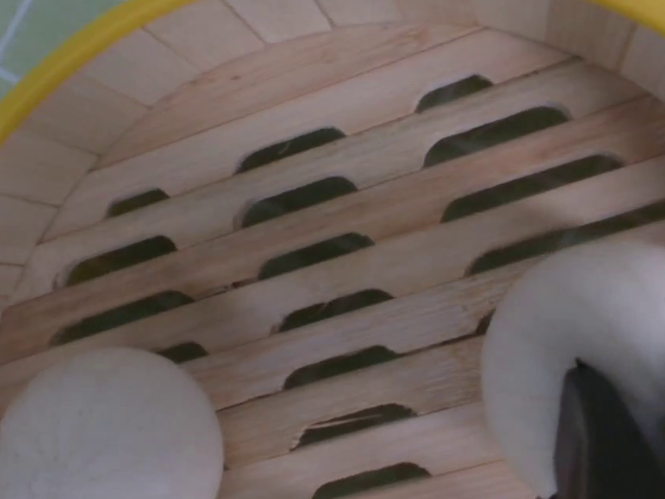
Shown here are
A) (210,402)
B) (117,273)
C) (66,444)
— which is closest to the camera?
(66,444)

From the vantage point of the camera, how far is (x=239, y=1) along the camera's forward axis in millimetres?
153

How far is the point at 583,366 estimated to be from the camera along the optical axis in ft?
0.350

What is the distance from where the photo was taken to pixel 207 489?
16.0 centimetres

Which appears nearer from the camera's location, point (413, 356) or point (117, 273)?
point (413, 356)

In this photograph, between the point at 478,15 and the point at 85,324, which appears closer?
the point at 478,15

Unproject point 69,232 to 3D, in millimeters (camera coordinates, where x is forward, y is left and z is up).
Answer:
(196, 71, 5)

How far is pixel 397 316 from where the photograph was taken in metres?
0.173

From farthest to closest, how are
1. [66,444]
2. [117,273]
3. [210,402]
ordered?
1. [117,273]
2. [210,402]
3. [66,444]

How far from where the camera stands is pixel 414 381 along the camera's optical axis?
17.1cm

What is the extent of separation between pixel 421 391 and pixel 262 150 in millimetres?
73

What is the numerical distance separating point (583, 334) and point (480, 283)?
0.187ft

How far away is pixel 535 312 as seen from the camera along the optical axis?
0.120 m

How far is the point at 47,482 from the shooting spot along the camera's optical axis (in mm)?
147

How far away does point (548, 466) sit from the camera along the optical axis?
0.399 ft

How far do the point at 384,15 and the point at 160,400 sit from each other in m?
0.101

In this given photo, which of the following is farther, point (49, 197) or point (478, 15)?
point (49, 197)

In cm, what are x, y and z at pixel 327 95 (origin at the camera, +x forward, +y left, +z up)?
(17.8, 0.1, 3.9)

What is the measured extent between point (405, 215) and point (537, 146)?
3.5 centimetres

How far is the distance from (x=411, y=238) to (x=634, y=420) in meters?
0.080

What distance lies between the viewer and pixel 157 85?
0.181m

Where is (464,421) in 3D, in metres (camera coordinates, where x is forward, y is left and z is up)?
(0.166, -0.031, -0.041)

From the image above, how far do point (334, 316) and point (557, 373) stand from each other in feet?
0.238
